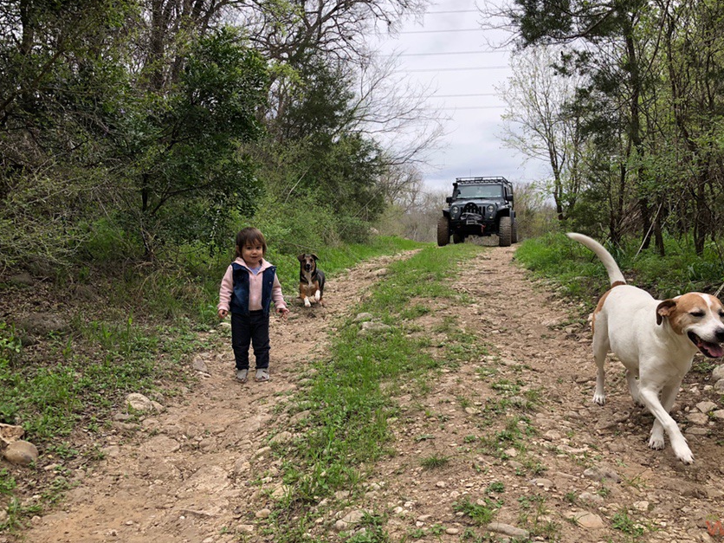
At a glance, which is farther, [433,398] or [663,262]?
[663,262]

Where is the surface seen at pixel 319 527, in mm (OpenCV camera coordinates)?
(-209, 1292, 2466)

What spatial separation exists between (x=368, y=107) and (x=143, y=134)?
12293 mm

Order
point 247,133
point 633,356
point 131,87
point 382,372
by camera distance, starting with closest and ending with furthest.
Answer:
point 633,356
point 382,372
point 131,87
point 247,133

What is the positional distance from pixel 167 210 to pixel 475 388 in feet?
16.1

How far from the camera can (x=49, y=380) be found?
3.95m

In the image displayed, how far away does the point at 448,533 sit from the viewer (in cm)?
226

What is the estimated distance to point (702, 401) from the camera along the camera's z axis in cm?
340

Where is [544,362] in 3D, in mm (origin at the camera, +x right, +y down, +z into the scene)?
(1782, 886, 4646)

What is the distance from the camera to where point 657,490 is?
253cm

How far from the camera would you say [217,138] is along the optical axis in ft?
21.7

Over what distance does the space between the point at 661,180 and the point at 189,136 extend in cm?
607

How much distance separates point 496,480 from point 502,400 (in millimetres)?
1007

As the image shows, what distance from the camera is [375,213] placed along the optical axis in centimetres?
1803

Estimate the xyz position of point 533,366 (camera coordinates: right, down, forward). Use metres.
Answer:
(1.62, 0.90, 4.50)

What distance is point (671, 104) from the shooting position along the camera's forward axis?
5.80m

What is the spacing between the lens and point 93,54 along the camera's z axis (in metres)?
4.98

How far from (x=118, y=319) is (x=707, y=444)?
5369 millimetres

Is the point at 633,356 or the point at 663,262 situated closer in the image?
the point at 633,356

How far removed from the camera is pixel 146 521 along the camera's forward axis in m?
2.79

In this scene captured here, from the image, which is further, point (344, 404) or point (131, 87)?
point (131, 87)

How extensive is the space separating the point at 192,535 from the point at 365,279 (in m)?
7.35

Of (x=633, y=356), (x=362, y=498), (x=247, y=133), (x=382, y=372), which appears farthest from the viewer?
(x=247, y=133)
